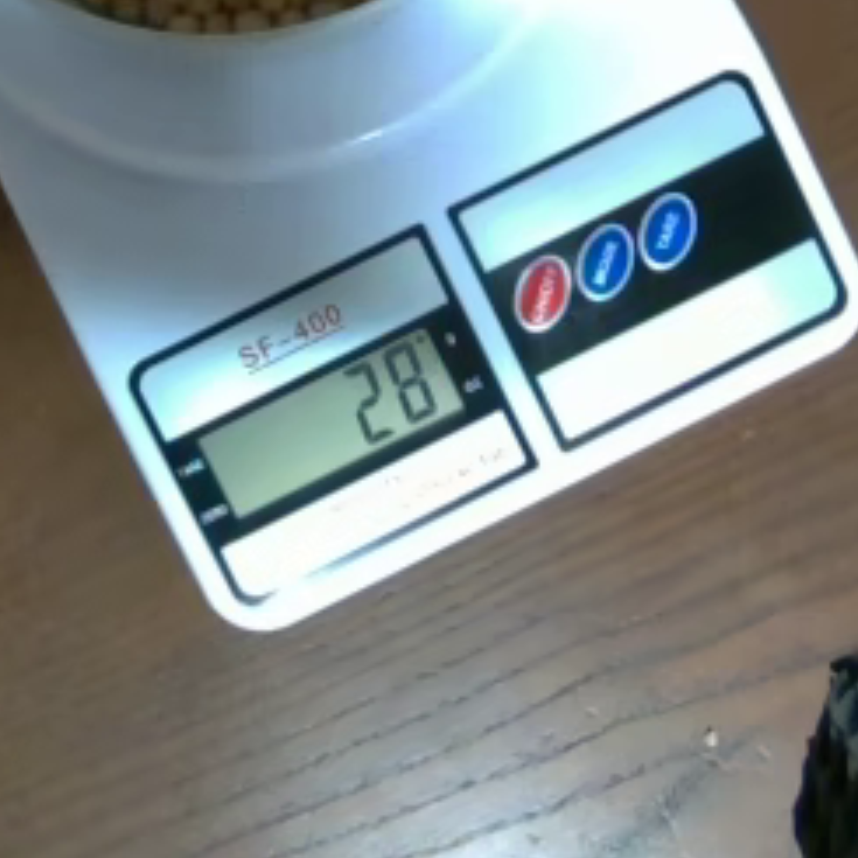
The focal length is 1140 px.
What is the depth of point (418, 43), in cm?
21.4
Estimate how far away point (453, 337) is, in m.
0.232
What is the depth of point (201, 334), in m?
0.231
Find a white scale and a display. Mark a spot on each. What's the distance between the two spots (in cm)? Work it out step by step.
White scale: at (414, 316), depth ≈ 23.2 cm
Display: at (383, 397), depth ≈ 23.2 cm
Offset in the image plane ≈ 1.8 cm
Depth offset = 23.2 - 23.2 = 0.0 cm
Distance = √(offset in the image plane² + depth offset²) = √(1.8² + 0.0²) = 1.8 cm
